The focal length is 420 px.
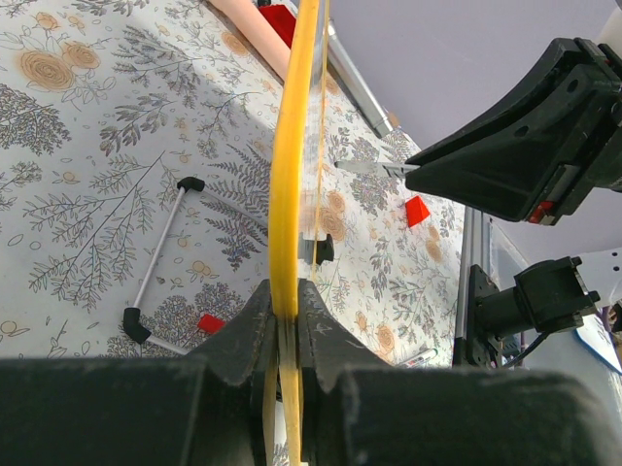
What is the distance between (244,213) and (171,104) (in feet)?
0.422

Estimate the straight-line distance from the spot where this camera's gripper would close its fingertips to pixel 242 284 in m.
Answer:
0.221

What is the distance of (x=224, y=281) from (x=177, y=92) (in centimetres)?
20.4

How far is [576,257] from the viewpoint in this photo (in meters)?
0.535

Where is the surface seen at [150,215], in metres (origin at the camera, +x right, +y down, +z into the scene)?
(-0.129, -0.014, 0.330)

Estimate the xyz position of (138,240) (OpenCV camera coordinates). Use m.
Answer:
(-0.132, 0.006, 0.313)

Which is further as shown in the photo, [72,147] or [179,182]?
[179,182]

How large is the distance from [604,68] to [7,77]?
1.272 feet

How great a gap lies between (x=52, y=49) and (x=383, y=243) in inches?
16.24

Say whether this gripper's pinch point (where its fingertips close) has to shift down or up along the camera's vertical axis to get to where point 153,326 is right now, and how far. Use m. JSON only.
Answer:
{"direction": "down", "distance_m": 0.046}

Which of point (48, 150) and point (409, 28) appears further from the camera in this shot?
point (409, 28)

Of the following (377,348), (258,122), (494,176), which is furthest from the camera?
(258,122)

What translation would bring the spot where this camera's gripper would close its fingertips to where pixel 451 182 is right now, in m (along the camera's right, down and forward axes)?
(0.103, -0.054, 0.135)

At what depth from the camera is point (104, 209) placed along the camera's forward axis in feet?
1.001

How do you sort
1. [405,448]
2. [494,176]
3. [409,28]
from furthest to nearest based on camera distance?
[409,28] > [494,176] > [405,448]

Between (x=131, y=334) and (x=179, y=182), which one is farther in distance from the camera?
(x=179, y=182)

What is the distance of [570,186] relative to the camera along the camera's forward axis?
257mm

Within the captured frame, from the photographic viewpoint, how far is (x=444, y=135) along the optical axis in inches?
31.58

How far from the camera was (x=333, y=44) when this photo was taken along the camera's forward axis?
67.1cm

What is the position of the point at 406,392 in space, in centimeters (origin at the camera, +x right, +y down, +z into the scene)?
(0.7, 1.2, 3.2)

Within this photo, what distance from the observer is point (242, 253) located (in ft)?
1.239

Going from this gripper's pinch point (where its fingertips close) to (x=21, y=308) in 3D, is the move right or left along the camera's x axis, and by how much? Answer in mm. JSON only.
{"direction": "left", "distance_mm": 164}

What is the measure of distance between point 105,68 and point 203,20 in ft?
0.611

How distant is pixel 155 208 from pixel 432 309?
38.5cm

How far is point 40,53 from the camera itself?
329 millimetres

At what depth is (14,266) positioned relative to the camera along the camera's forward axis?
0.810 ft

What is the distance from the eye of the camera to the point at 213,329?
12.46 inches
